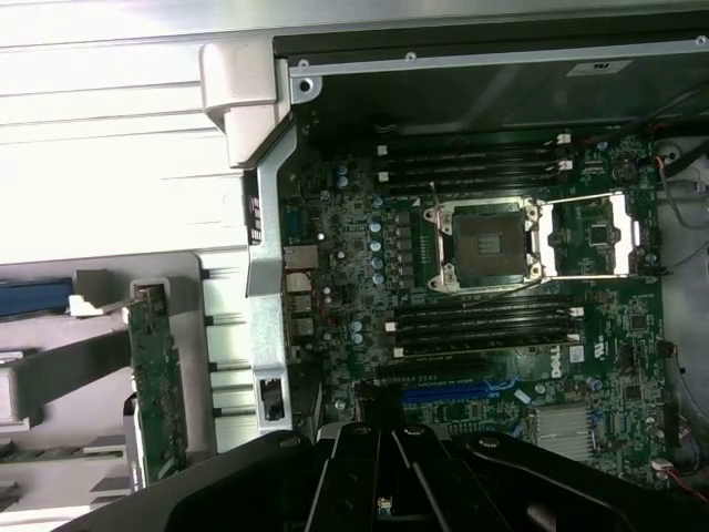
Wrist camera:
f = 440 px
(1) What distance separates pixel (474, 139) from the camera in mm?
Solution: 348 mm
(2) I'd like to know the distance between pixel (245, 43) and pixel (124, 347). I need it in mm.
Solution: 269 mm
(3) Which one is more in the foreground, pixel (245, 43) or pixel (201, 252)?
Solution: pixel (245, 43)
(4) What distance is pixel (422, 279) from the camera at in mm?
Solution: 352 mm
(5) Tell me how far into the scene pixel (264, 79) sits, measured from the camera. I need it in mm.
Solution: 199 mm
